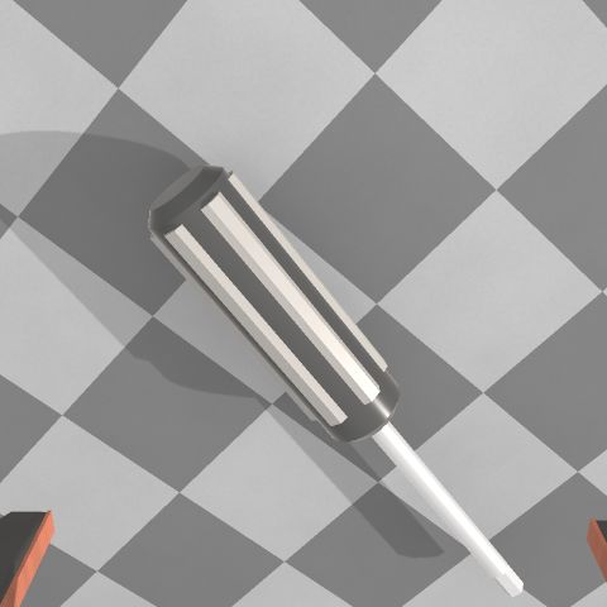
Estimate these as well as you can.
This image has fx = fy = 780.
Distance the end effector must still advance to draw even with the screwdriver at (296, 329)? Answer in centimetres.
4.3cm
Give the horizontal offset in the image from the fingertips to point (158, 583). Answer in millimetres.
48mm left
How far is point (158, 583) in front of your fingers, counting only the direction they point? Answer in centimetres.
6.7cm
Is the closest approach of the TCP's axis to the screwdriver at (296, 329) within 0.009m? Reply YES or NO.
NO
